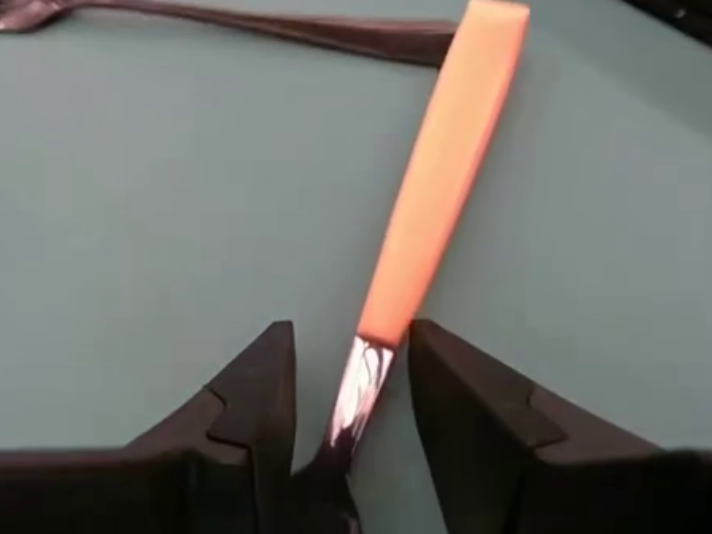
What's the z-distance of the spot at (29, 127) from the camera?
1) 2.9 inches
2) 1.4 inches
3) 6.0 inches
3
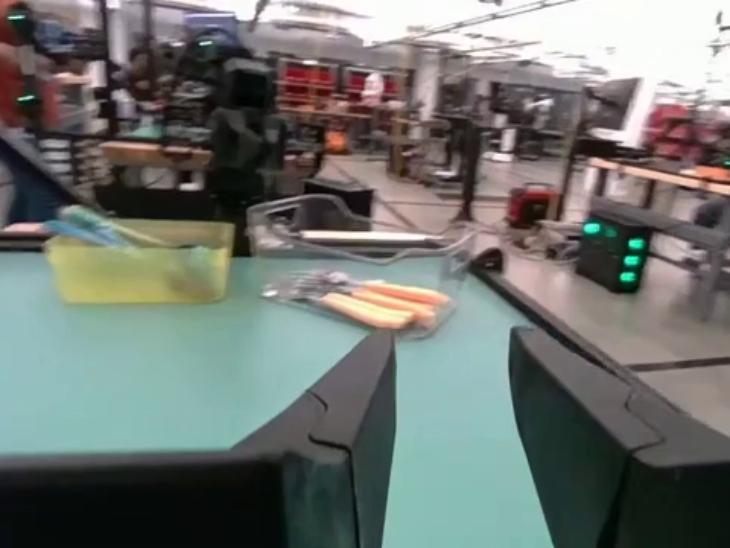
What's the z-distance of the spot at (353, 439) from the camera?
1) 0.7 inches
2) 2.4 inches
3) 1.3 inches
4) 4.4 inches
2
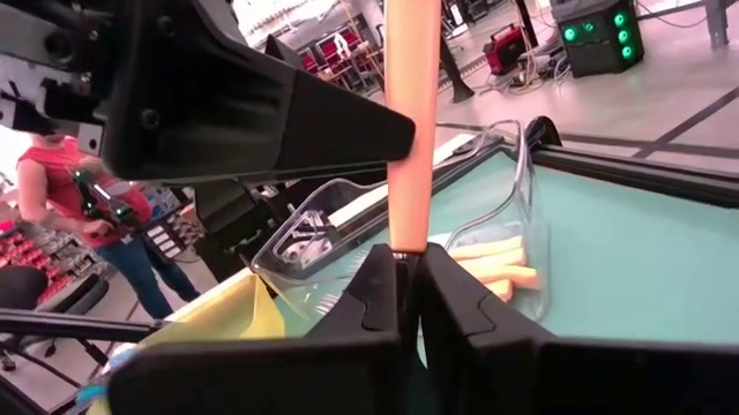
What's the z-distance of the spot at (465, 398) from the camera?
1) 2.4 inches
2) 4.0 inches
1
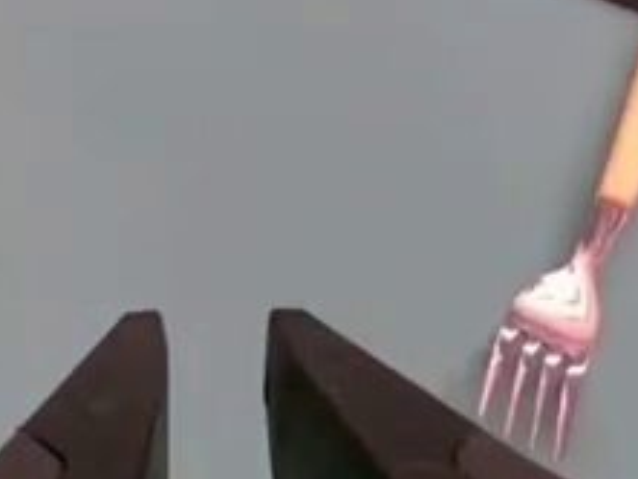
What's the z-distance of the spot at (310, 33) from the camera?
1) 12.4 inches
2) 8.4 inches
1
